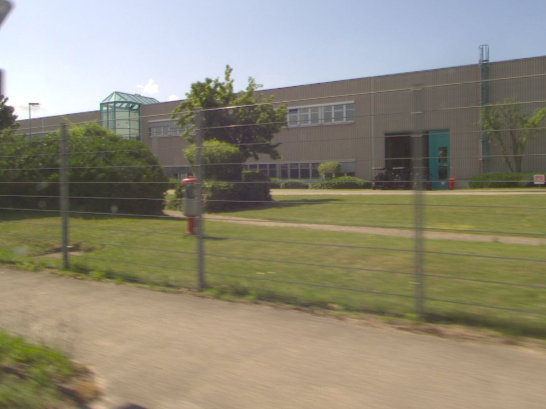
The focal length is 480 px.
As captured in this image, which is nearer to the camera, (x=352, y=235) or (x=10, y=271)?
(x=10, y=271)

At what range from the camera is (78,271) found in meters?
6.78

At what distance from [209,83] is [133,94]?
1817 inches

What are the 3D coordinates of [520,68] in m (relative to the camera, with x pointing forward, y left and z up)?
(38.87, -19.95, 10.60)

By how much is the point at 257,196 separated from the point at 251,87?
5.53m

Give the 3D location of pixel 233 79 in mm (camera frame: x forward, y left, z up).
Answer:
(20796, 1745, 5283)

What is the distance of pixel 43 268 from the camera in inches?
280

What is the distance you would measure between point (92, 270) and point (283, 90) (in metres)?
44.9

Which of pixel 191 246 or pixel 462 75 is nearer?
pixel 191 246

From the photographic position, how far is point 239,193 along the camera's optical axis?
17.1m

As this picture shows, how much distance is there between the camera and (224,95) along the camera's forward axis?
18901 millimetres

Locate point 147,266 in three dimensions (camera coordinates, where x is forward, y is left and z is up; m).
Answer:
(7.30, 1.90, -0.89)

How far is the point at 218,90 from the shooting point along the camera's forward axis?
1951cm

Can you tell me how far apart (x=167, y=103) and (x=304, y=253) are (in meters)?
53.9

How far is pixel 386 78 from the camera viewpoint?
146ft

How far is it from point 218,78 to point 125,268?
44.8 feet

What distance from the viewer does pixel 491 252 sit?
6.83 meters

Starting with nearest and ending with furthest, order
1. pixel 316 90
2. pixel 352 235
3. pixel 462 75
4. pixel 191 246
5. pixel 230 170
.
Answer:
pixel 191 246 → pixel 352 235 → pixel 230 170 → pixel 462 75 → pixel 316 90

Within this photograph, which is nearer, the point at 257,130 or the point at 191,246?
the point at 191,246

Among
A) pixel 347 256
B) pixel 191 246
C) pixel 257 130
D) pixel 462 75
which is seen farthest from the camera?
pixel 462 75

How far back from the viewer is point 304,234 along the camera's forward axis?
32.3ft

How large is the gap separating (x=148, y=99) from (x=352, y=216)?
54597mm

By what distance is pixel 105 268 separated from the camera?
658 cm
